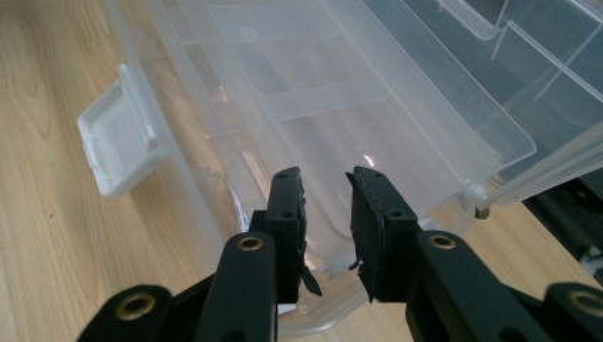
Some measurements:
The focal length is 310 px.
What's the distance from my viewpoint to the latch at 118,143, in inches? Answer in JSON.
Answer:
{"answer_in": 7.8}
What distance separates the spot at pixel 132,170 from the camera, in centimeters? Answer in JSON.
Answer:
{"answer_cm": 18.2}
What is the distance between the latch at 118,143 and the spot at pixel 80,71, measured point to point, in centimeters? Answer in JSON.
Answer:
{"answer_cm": 16.1}
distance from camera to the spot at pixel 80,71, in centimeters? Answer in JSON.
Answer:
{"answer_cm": 29.8}
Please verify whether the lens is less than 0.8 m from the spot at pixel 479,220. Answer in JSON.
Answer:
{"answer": true}
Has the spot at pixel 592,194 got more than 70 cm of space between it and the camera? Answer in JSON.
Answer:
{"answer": true}
